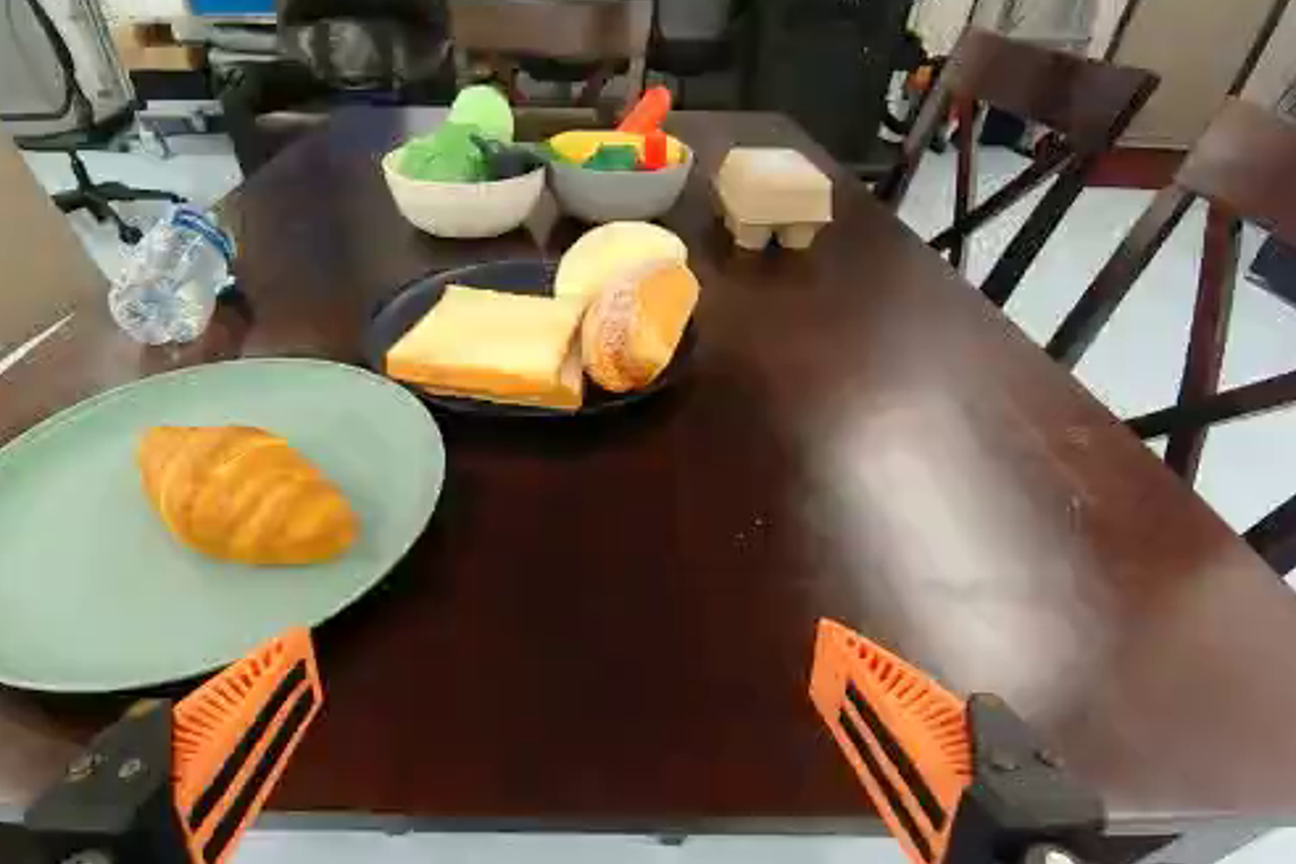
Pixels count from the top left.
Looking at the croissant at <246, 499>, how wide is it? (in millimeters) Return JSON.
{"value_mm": 69}
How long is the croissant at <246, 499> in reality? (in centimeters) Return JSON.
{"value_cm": 9.7}
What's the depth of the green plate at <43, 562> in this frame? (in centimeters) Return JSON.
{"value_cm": 30.5}
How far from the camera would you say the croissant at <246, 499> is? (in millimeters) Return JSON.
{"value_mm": 297}
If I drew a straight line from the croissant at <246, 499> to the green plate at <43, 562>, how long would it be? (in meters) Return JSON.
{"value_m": 0.109}
